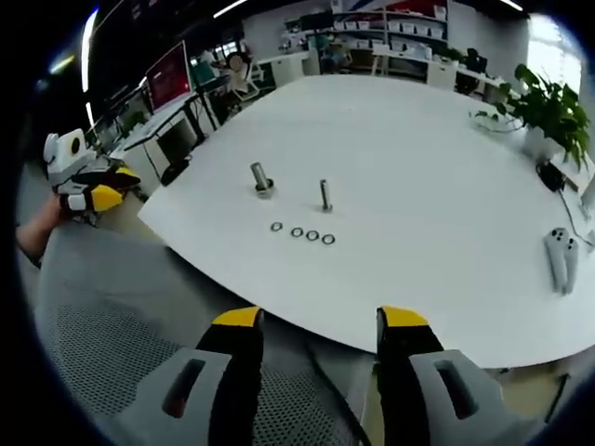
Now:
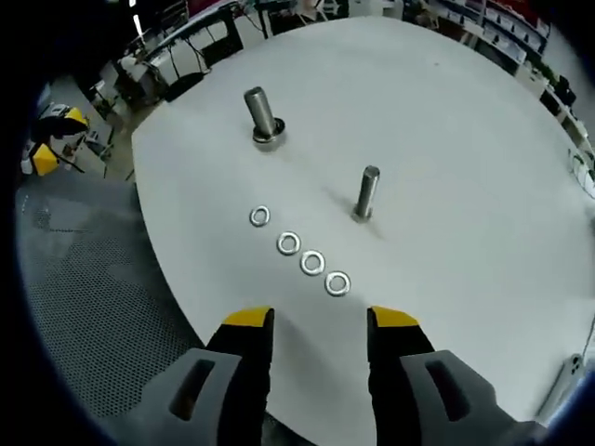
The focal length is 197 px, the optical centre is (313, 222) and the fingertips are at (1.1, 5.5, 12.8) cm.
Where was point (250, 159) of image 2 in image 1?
[257, 204]
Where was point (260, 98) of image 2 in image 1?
[259, 168]
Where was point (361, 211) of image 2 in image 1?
[326, 206]
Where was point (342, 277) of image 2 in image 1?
[327, 236]
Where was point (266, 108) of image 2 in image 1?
[262, 173]
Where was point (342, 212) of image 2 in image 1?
[317, 211]
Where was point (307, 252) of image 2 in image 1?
[306, 231]
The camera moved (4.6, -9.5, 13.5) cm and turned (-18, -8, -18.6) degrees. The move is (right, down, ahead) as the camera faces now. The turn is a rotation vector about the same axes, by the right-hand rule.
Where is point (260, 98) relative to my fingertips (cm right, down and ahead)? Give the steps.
Same point in image 1: (259, 168)
Lens distortion: too large to triangulate
Estimated depth ≈ 14.2 cm
Right of the camera ≈ -4.5 cm
Down from the camera ≈ -10.7 cm
From the fingertips = (right, down, depth) - fingertips = (-4.5, -10.7, 14.2) - (1.1, 5.5, 12.8) = (-5.6, -16.2, 1.4) cm
Would the fingertips close on that exact spot? no
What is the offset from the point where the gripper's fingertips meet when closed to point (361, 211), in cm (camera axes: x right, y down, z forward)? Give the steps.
Same point in image 1: (326, 206)
Lens distortion: small
Corrected for the turn = (326, 206) rotated by (18, 8, 18.6) degrees = (371, 150)
Disparity in y = 150 - 211 = -61 px
Pixels from centre = 150 - 222 = -72 px
Depth = (focal length * move down - pixels from centre * move ahead) / disparity = (197 * (-9.5) - (-72) * 13.5) / (-61) = (-1871.5 - (-972)) / (-61) = -899.5 / (-61) = 14.7 cm
Right of the camera = (x - centre x) * depth / focal length = (361 - 313) * 14.7 / 197 = 3.6 cm
Down from the camera = (y - centre y) * depth / focal length = (211 - 222) * 14.7 / 197 = -0.8 cm
From the fingertips = (right, down, depth) - fingertips = (3.6, -0.8, 14.7) - (1.1, 5.5, 12.8) = (2.5, -6.3, 1.9) cm
Would the fingertips close on that exact spot? no
